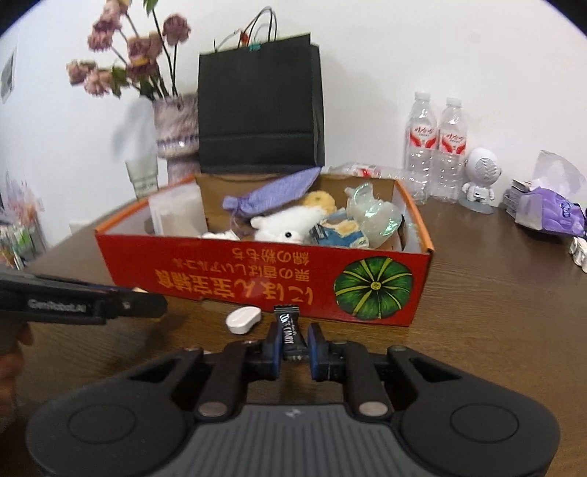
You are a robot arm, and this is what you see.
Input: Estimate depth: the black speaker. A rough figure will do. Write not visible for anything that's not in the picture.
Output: not visible
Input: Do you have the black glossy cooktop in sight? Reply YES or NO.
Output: NO
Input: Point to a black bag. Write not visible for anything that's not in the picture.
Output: (260, 110)
